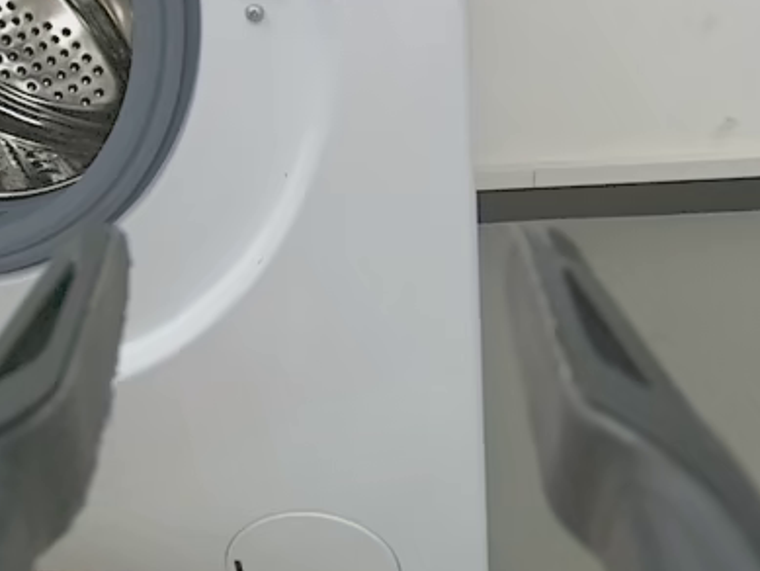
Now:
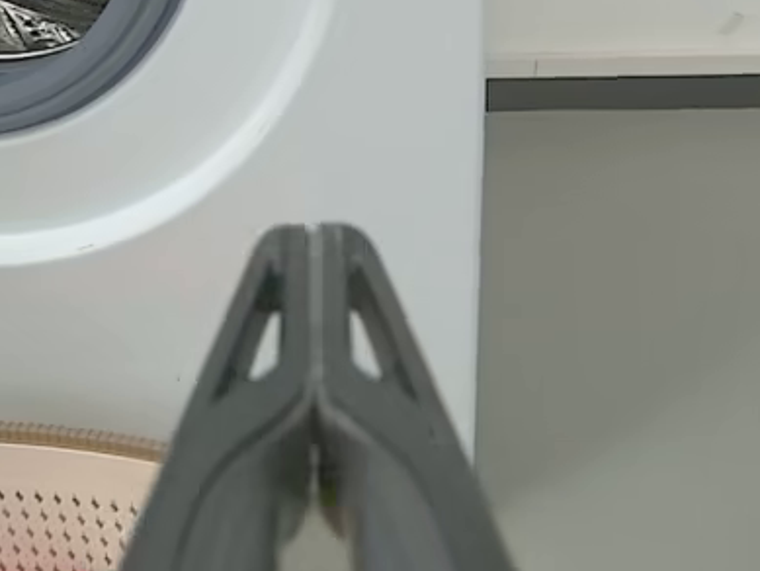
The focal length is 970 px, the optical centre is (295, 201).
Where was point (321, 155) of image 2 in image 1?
[324, 284]
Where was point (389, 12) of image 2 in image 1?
[378, 149]
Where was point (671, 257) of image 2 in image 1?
[679, 366]
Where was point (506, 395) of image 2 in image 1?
[519, 519]
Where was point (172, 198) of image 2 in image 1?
[170, 334]
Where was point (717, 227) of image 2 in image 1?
[724, 334]
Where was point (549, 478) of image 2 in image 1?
out of view
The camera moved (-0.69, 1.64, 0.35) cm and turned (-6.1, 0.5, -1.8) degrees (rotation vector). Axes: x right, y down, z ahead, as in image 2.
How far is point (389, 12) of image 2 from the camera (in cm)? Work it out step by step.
Same point in image 1: (378, 149)
Lens distortion: small
Corrected for the turn = (378, 149) rotated by (6.1, -0.5, 1.8) degrees = (374, 47)
Disparity in y = 47 - 12 = 35 px
Pixels from centre = 47 - 201 = -154 px
Depth = (focal length * move down - pixels from centre * move ahead) / disparity = (970 * 1.64 - (-154) * 0.35) / 35 = (1590.8 - (-53.9)) / 35 = 1644.7 / 35 = 47.0 cm
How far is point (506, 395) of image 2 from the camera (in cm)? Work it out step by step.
Same point in image 1: (519, 519)
Lens distortion: small
Corrected for the turn = (519, 519) rotated by (6.1, -0.5, 1.8) degrees = (496, 414)
Disparity in y = 414 - 395 = 19 px
Pixels from centre = 414 - 201 = 213 px
Depth = (focal length * move down - pixels from centre * move ahead) / disparity = (970 * 1.64 - 213 * 0.35) / 19 = (1590.8 - 74.55) / 19 = 1516.25 / 19 = 79.8 cm
